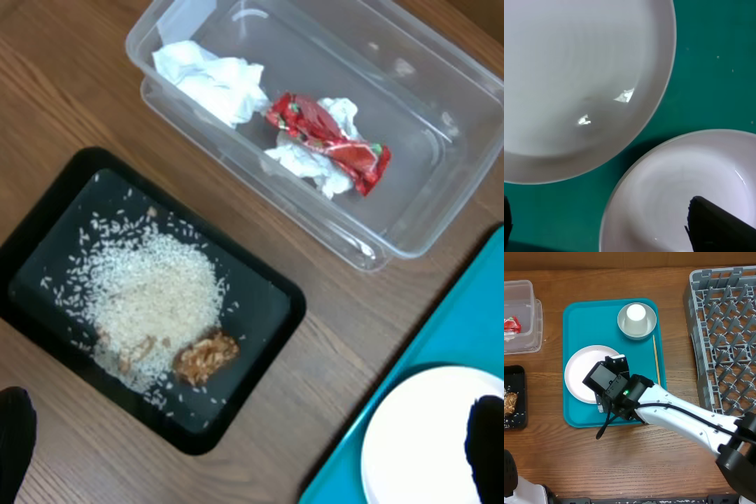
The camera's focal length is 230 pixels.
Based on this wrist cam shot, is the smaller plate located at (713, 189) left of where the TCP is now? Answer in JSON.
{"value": false}
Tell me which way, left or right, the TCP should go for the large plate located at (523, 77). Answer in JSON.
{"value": "left"}
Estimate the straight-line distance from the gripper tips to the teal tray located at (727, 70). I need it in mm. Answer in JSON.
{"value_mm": 135}
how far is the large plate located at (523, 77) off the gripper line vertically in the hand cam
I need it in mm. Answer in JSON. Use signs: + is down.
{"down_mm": -33}
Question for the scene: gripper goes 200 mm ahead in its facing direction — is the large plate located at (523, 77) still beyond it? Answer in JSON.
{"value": false}
